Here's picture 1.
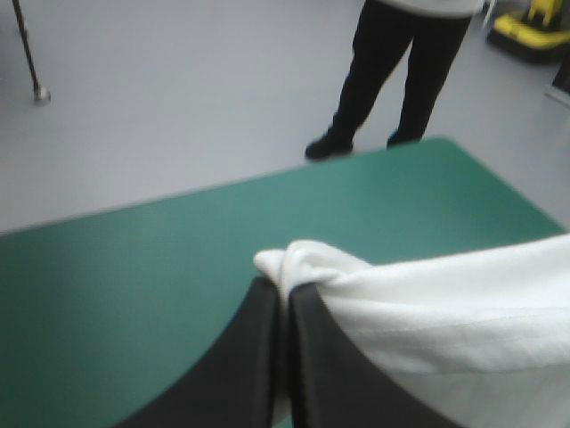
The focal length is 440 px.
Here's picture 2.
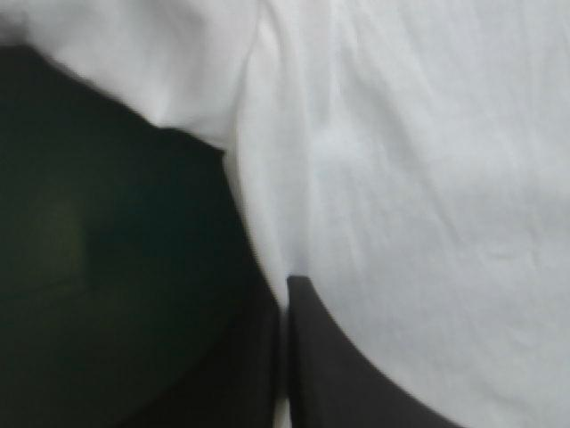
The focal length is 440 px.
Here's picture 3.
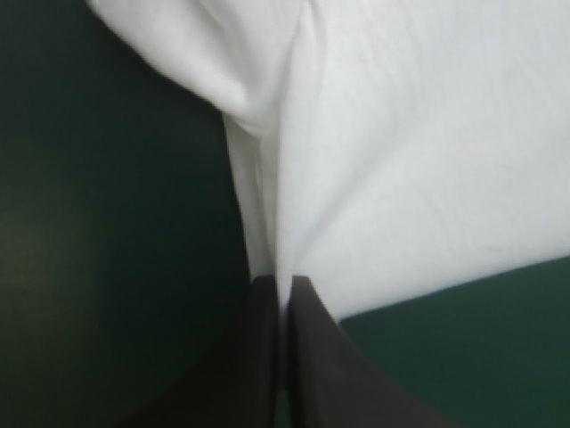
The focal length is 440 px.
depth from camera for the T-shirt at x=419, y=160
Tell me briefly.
Approximately 0.13 meters.
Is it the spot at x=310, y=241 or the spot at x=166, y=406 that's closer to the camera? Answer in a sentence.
The spot at x=166, y=406 sits closer.
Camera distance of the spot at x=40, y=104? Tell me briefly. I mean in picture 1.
2.20 meters from the camera.
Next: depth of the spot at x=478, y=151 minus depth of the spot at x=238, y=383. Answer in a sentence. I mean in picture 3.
The spot at x=478, y=151 is farther by 0.07 meters.
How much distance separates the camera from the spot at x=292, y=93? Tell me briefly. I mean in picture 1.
2.52 meters or so.
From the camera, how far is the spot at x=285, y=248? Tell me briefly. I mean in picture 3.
Estimated at 0.12 meters.
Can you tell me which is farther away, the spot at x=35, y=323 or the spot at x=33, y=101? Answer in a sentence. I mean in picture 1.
The spot at x=33, y=101 lies farther out.
